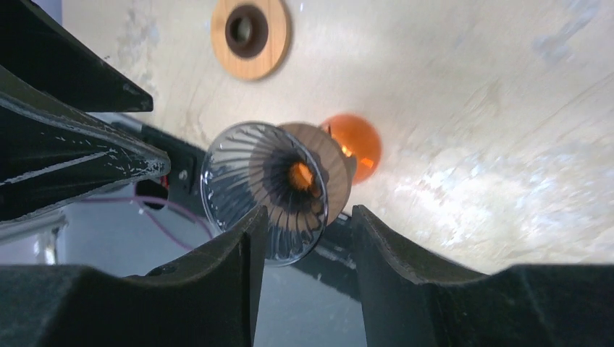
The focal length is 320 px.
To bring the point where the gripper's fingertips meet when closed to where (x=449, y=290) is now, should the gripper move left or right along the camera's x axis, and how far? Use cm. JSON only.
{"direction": "right", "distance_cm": 2.1}

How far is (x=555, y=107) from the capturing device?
0.303 m

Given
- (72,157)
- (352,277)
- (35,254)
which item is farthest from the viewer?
(35,254)

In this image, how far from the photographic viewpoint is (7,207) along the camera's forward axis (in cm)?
14.0

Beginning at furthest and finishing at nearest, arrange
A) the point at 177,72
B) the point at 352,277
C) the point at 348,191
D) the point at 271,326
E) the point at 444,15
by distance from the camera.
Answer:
the point at 271,326
the point at 177,72
the point at 352,277
the point at 444,15
the point at 348,191

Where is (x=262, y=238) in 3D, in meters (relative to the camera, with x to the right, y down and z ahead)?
(-0.021, 0.025, 0.132)

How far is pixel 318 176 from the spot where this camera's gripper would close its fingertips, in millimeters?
65

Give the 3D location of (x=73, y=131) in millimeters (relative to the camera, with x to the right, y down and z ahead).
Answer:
(-104, -21, 135)

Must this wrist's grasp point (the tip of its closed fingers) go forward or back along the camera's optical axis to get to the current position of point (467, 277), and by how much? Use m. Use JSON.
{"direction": "back", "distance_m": 0.083}

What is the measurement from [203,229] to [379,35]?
0.404 m

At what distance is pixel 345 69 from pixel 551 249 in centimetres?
30.4

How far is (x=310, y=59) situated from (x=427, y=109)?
0.509 feet

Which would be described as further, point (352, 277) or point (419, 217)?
point (352, 277)

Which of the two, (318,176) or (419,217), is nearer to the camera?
(318,176)

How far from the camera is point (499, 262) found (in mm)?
357

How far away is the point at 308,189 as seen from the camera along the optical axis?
11.67 inches

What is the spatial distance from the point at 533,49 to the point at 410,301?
34.0 centimetres

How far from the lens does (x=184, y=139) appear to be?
1.686 ft

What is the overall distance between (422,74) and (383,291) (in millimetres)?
314

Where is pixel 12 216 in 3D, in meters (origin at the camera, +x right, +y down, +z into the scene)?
(-0.136, 0.017, 0.141)

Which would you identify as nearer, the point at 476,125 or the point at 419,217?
the point at 476,125

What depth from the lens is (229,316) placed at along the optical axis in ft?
0.269

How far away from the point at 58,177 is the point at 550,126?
0.395 m

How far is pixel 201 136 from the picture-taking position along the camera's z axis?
19.61 inches

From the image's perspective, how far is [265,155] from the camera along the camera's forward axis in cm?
27.2

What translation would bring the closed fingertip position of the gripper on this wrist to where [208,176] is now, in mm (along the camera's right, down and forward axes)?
(-81, -17, 100)

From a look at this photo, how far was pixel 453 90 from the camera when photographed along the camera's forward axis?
0.336 m
